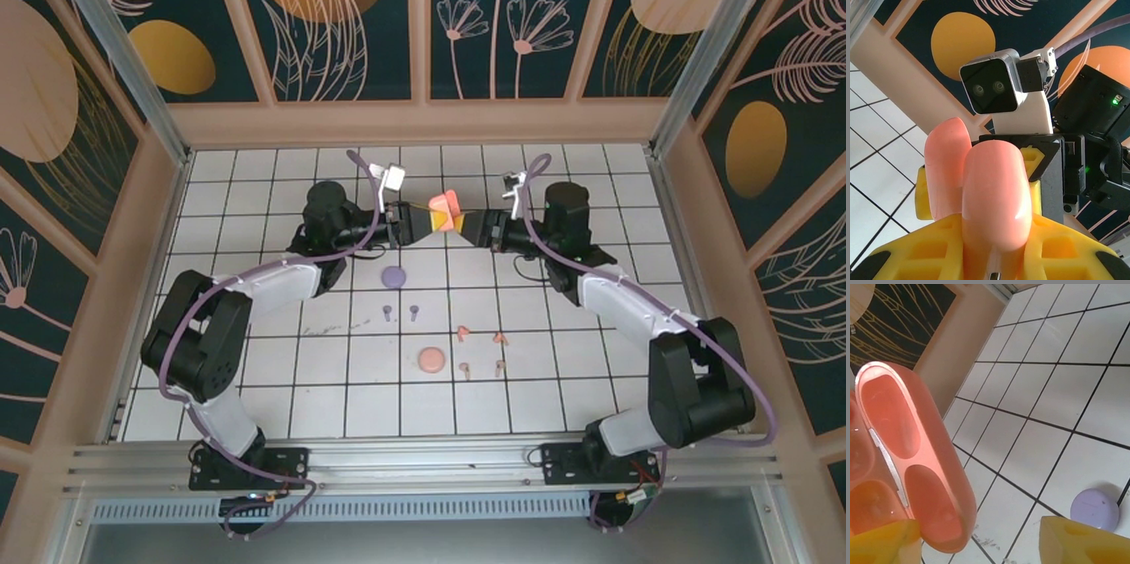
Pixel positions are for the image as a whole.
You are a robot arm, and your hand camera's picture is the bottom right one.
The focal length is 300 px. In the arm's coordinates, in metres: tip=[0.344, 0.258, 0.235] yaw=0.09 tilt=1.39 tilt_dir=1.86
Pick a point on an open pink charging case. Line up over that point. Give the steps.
Open pink charging case: pixel (883, 457)
Spot straight below the gripper: (980, 533)
Offset right in the picture ≈ -0.009 m
Offset up in the picture ≈ 0.018 m
Picture right, in the arm's axes = (cos(yaw), sin(yaw)) = (cos(0.09), sin(0.09)) = (0.996, 0.090)
Picture up, in the arm's axes = (-sin(yaw), cos(yaw)) = (-0.090, 0.996)
Move = offset right × picture right + offset up × picture up = -0.009 × (0.996, 0.090) + 0.018 × (-0.090, 0.996) = (-0.011, 0.017) m
Goal = tip + move = (0.344, 0.258) + (-0.011, 0.017) = (0.333, 0.275) m
Distance to move = √((-0.011)² + 0.017²) = 0.02025 m
Lined up before moving (within 0.02 m)? 0.02025 ≥ 0.02, so no
